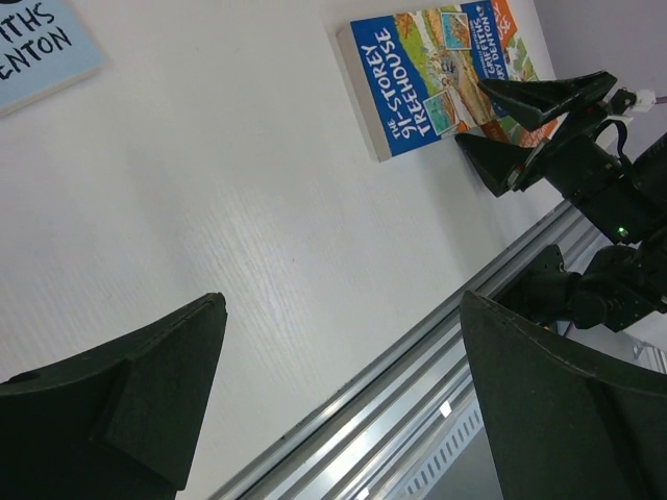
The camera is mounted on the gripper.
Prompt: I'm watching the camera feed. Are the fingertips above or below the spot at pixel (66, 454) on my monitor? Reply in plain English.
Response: The fingertips appear above the spot at pixel (66, 454) in the photo.

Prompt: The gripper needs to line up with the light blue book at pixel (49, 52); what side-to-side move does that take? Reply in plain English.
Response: I'd say 17.5 centimeters to the left.

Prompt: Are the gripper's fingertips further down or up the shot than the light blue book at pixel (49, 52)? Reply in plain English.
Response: In the shot, the gripper's fingertips appear further down.

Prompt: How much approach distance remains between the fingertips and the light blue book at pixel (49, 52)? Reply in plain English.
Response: 16.1 centimeters more.

